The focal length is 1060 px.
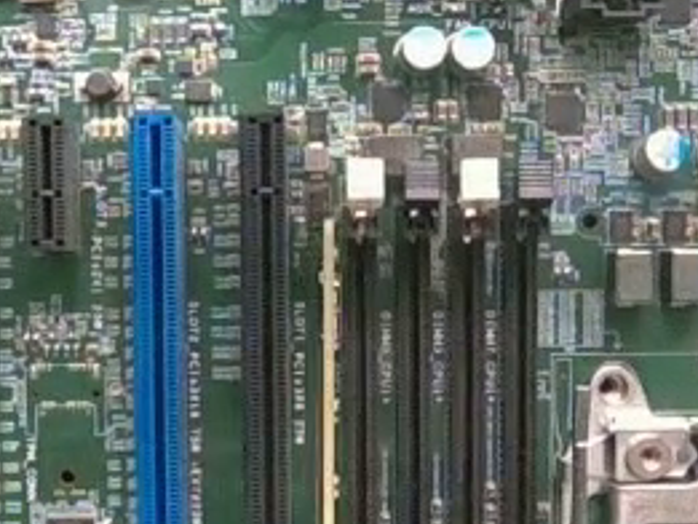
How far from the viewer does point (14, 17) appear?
0.661 feet

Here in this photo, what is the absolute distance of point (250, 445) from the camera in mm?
197

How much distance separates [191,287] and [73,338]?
2.5cm

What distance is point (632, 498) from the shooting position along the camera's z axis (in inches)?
7.93

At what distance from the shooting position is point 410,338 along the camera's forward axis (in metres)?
0.203

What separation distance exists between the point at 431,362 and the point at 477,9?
0.223 feet

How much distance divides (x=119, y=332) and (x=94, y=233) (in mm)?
20

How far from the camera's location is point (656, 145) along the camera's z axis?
0.201 meters

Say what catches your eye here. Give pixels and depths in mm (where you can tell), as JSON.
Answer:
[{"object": "green motherboard", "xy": [76, 70], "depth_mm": 202}, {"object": "ram", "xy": [332, 445]}]

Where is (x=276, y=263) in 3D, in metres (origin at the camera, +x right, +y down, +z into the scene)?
(-0.014, 0.000, 0.196)

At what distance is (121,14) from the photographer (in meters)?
0.203

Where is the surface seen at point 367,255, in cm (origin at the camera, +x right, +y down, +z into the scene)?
(0.3, -0.1, 20.2)

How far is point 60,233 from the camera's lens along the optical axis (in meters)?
0.192

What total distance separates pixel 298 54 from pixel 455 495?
90 millimetres

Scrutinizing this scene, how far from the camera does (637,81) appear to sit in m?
0.208
